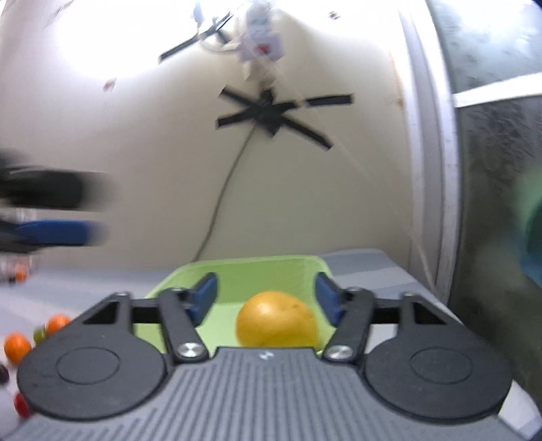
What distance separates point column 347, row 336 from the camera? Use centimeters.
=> 6.1
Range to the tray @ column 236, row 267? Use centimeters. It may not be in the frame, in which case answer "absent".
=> 27.2
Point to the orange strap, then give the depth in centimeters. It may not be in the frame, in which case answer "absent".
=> absent
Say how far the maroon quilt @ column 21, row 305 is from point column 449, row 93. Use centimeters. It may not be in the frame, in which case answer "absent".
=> absent
